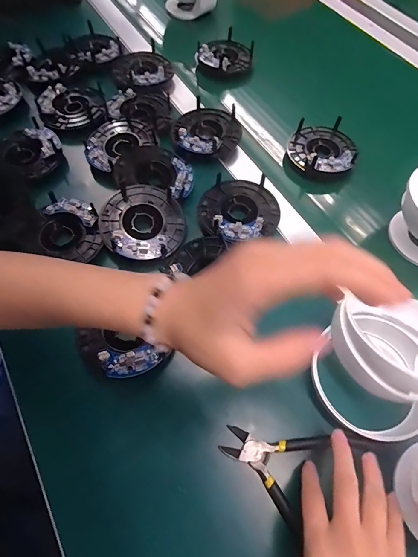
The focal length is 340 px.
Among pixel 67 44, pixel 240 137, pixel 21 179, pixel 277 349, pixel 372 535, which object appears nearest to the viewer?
pixel 277 349

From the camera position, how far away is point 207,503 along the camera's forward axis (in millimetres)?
350

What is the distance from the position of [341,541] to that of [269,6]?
102.7 centimetres

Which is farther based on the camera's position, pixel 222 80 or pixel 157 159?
pixel 222 80

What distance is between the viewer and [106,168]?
1.505ft

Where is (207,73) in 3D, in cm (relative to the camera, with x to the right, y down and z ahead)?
(-0.2, -36.0, 58.7)

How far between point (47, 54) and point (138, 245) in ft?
1.426

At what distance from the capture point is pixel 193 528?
1.117 ft

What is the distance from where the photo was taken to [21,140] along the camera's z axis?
1.557ft

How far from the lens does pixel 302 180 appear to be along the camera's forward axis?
0.493m

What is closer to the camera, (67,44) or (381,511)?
(381,511)

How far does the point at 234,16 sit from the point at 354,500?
1065 millimetres

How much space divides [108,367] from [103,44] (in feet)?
1.786

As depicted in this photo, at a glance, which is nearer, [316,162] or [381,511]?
[381,511]

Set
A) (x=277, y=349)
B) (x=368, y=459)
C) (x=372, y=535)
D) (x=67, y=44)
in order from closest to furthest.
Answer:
(x=277, y=349), (x=372, y=535), (x=368, y=459), (x=67, y=44)

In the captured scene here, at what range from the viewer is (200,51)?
22.57 inches

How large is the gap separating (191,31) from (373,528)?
867 millimetres

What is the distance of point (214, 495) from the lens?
352 mm

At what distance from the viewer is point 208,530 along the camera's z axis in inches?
13.20

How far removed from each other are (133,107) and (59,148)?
0.134 metres

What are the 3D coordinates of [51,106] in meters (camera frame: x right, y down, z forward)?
(-0.236, -0.258, 0.503)

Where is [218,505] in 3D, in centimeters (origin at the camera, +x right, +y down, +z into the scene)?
(1.0, 23.4, 34.5)

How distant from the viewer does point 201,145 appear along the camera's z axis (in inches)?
18.68
